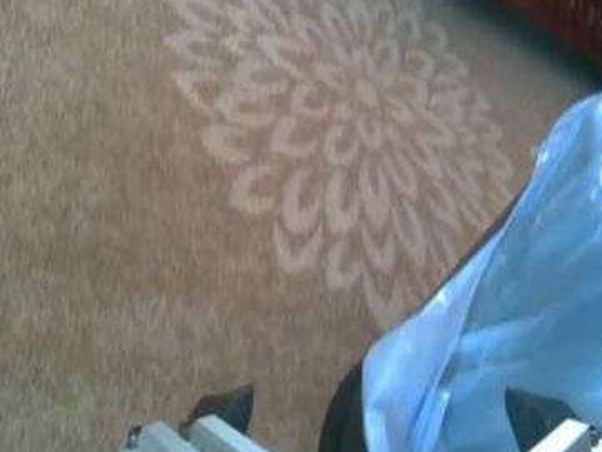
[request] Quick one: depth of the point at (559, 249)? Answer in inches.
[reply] ~8.8 inches
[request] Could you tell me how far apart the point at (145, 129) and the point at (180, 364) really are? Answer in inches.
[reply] ~6.1 inches
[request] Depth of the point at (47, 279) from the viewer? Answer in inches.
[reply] ~14.6 inches
